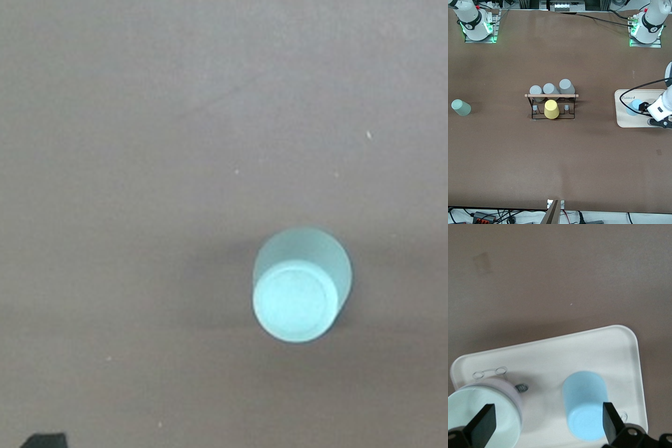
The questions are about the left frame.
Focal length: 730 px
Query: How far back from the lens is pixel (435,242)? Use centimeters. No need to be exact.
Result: 54 cm.
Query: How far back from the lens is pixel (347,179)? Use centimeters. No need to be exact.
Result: 55 cm.
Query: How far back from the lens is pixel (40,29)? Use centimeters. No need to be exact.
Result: 57 cm.
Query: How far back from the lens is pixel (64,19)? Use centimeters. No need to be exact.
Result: 56 cm.
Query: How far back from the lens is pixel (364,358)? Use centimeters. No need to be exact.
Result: 57 cm.
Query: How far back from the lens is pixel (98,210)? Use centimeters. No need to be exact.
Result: 58 cm.
